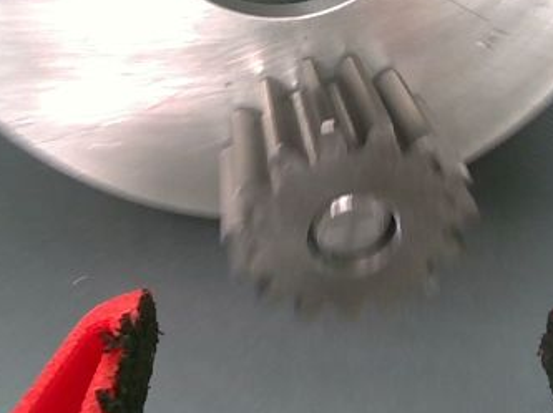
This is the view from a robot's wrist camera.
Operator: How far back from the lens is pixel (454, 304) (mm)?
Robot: 165 mm or so.
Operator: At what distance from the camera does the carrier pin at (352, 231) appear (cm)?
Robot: I'd estimate 10.1 cm.
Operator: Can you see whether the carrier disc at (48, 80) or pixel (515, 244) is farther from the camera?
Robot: Pixel (515, 244) is the farther one.
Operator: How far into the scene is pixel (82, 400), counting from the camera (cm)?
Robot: Depth: 7.6 cm.
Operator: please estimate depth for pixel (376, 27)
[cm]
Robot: Estimated at 11.3 cm.
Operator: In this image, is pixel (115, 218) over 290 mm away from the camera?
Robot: No
